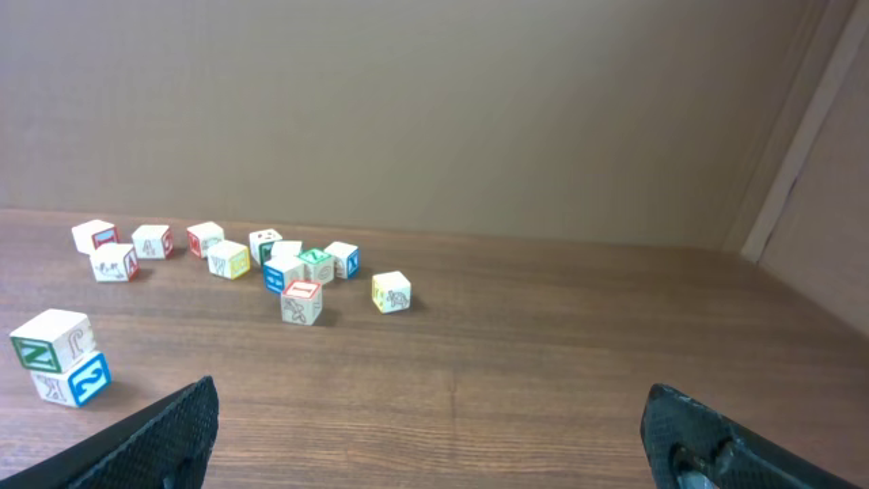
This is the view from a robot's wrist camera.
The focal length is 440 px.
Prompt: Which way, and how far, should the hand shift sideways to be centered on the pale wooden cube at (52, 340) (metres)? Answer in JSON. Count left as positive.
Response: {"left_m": 0.245}

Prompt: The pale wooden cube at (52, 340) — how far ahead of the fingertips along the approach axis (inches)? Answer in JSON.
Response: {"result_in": 6.1}

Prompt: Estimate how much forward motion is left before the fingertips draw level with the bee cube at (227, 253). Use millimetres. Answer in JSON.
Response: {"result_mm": 349}

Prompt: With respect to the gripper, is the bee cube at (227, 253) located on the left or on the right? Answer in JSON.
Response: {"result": "left"}

